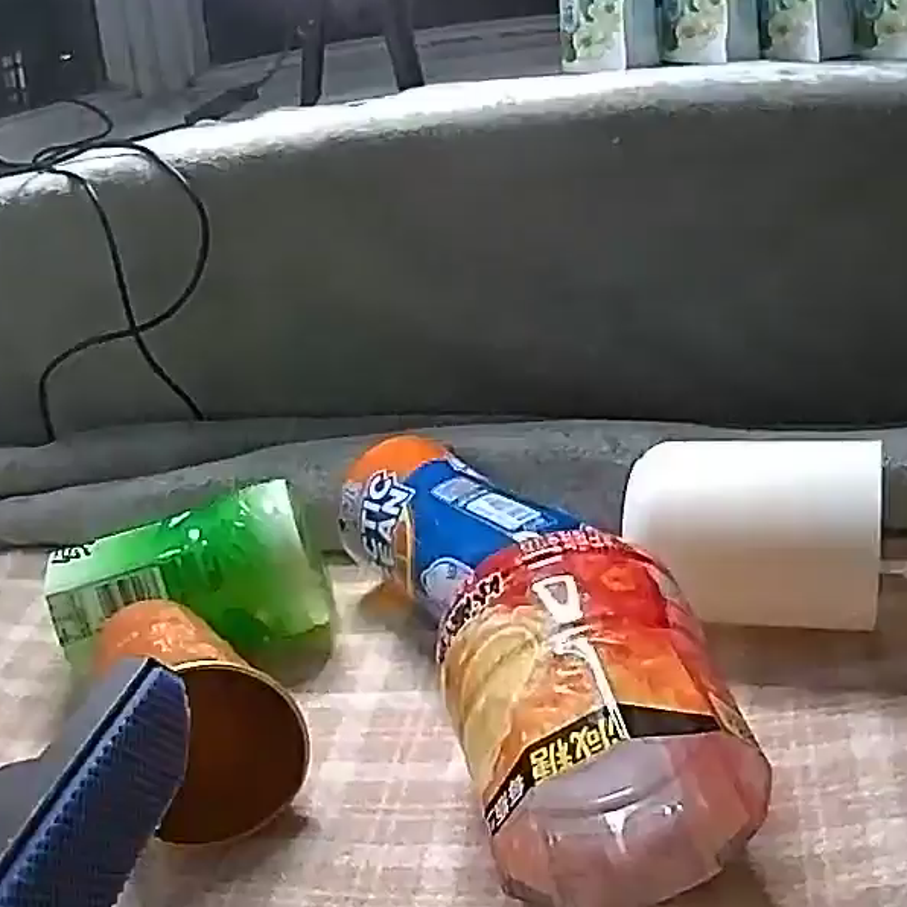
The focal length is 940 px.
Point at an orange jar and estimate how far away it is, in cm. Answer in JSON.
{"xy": [604, 728], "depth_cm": 22.7}
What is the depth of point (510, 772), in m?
0.23
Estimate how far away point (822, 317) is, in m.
0.44
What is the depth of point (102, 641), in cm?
32.6
